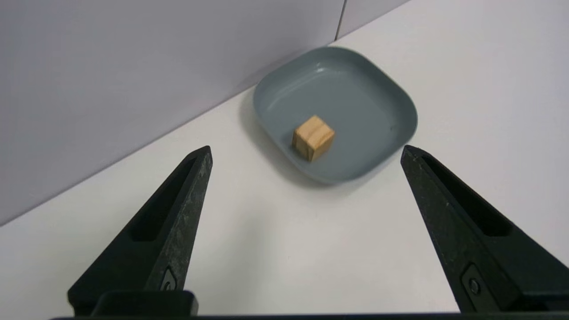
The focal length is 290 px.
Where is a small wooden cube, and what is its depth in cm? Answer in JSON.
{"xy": [313, 137], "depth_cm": 24.0}
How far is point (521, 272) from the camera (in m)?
0.07
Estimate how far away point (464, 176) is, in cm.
26.3
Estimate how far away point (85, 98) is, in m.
0.20
